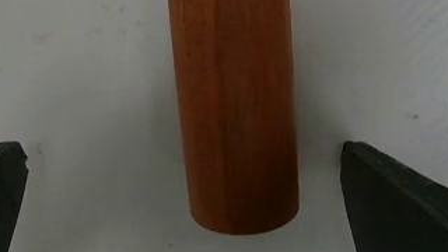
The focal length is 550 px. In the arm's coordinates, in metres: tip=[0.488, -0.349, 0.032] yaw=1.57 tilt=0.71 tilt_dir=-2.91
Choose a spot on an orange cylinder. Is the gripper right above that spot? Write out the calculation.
Orange cylinder: at (233, 108)
Spot straight below the gripper: (184, 146)
Offset right in the image ~ 0.018 m
Offset up in the image ~ 0.019 m
Image right, in the arm's axes = (cos(yaw), sin(yaw)) = (cos(1.57), sin(1.57)) = (0.001, 1.000)
Image up, in the arm's axes = (-sin(yaw), cos(yaw)) = (-1.000, 0.001)
Move = offset right * image right + offset up * image up = 0.018 * (0.001, 1.000) + 0.019 * (-1.000, 0.001) = (-0.019, 0.018) m
Target = tip + move = (0.488, -0.349) + (-0.019, 0.018) = (0.469, -0.331) m
Distance to move = sqrt((-0.019)**2 + 0.018**2) = 0.026 m
Lined up (within 0.02 m)? 0.026 >= 0.02, so no
